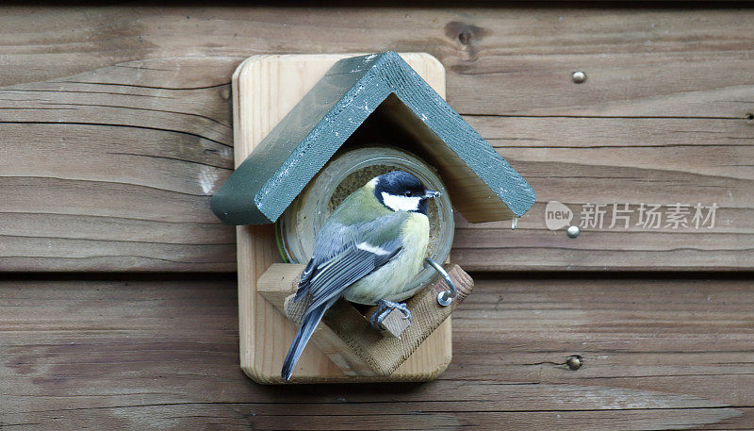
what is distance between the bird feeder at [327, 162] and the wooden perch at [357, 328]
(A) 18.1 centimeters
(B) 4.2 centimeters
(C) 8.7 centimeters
C

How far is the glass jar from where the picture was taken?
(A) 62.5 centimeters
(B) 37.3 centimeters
A

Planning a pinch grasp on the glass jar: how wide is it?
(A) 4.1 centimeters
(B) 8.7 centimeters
B

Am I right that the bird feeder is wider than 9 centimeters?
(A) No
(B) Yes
B

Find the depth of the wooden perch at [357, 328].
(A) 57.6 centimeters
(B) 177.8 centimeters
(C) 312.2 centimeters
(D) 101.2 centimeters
A

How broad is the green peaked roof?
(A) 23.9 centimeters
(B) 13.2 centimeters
B

